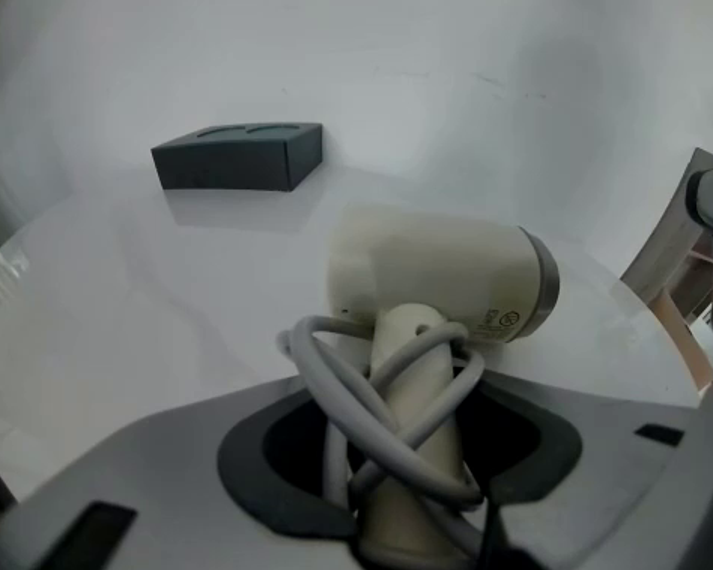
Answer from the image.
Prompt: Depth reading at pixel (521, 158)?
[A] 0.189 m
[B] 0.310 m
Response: B

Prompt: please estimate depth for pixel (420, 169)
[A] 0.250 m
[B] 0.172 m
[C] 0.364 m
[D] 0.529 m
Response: C

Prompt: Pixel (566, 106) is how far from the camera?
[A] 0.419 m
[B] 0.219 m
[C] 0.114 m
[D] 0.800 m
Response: B

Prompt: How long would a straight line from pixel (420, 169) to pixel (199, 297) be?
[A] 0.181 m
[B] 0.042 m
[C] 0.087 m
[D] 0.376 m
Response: D

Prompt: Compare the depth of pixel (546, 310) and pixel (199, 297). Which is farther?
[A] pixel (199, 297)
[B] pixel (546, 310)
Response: A

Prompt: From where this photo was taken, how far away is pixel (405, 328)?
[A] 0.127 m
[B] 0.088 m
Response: B

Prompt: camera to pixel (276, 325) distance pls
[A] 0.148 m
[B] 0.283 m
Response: A

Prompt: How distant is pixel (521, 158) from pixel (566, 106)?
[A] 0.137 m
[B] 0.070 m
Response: A

